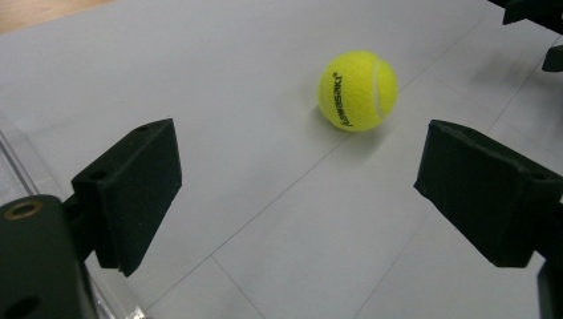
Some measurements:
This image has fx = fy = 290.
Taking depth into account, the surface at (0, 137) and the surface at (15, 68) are 7.9 cm apart.
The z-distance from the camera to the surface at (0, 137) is 21.4 cm.
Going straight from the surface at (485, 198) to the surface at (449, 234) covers 17.6 cm.
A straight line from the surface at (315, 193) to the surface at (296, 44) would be 18.8 cm long.
